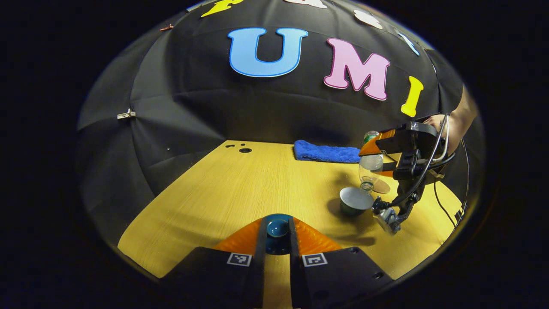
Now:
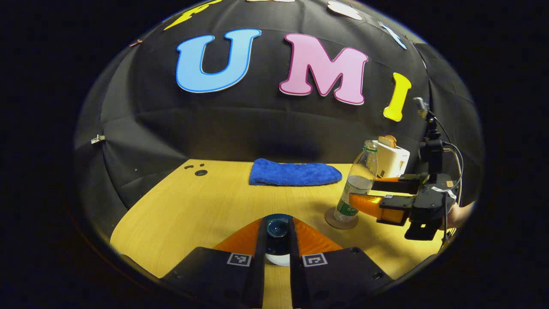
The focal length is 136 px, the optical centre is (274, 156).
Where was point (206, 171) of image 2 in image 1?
[250, 149]
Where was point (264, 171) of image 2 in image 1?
[306, 149]
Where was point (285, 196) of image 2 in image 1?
[330, 169]
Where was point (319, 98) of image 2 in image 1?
[353, 92]
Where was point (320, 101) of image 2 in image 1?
[353, 95]
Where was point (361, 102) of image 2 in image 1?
[384, 98]
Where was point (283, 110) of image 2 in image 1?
[325, 99]
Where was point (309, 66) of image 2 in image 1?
[346, 66]
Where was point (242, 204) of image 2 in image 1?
[297, 173]
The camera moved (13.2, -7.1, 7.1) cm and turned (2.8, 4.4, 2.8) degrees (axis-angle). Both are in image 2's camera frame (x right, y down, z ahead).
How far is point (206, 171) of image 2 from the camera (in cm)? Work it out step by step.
In image 1: (250, 149)
Lens distortion: too large to triangulate
Estimated depth ≈ 50.9 cm
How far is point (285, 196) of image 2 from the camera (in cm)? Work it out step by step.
In image 1: (330, 169)
Lens distortion: too large to triangulate
Estimated depth ≈ 39.2 cm
